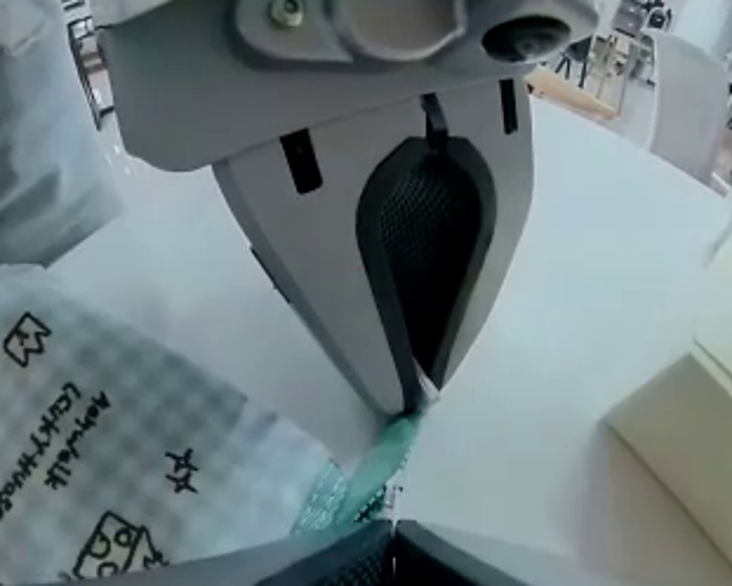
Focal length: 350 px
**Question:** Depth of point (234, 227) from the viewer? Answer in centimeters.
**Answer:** About 20.9 cm

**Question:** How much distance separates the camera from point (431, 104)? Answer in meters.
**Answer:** About 0.105 m

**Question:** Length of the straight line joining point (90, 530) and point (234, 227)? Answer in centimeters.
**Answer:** About 17.0 cm

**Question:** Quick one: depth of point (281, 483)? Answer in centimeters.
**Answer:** About 10.1 cm

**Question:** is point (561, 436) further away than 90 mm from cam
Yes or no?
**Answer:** Yes

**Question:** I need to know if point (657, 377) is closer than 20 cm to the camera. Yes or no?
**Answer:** Yes

